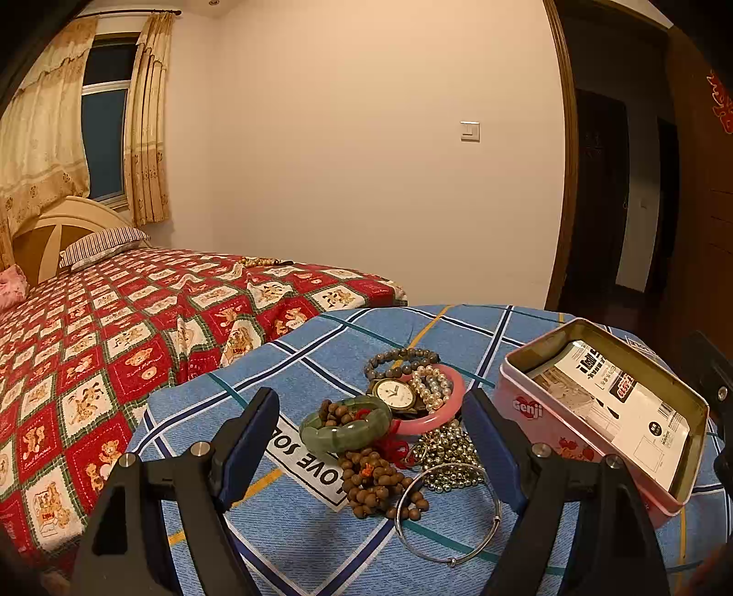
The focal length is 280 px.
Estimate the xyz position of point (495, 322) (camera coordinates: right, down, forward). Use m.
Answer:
(0.157, 0.008, 0.327)

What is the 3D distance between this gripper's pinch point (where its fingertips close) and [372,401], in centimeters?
6.3

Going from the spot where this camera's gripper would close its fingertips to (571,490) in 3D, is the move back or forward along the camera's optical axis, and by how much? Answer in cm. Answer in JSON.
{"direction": "back", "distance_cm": 7.9}

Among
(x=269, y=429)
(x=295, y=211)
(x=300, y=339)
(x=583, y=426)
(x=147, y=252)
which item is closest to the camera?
(x=269, y=429)

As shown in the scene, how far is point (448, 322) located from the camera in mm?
327

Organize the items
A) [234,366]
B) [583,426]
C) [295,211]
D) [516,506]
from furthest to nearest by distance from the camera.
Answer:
[295,211], [234,366], [583,426], [516,506]

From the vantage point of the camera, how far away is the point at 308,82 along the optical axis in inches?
45.76

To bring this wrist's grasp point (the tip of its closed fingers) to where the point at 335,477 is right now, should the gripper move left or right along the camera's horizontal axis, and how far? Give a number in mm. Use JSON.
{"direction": "left", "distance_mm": 22}

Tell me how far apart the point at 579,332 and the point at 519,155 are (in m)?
1.064

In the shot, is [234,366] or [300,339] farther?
[300,339]

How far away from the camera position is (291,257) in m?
1.717

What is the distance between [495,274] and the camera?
1219 millimetres

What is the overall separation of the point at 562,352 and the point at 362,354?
0.741ft

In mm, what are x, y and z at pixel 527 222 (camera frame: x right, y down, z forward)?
(694, -413, 1049)

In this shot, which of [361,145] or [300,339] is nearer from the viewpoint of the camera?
[300,339]

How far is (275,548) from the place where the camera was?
108 mm

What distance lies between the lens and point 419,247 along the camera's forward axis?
133.7 cm

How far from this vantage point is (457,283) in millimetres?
1323

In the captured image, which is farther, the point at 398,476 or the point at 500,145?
the point at 500,145

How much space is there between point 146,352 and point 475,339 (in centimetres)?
39.8

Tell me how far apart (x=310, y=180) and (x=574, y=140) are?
53.78 inches

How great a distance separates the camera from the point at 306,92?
119.6cm

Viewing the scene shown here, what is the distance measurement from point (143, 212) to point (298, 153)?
116.0cm

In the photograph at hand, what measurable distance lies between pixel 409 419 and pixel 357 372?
0.246 feet

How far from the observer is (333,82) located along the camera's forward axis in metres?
1.117

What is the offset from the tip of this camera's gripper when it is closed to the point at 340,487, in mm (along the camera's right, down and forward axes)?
(-18, 74, 25)

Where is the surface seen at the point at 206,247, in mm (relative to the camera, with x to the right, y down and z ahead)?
(-1330, -557, 1976)
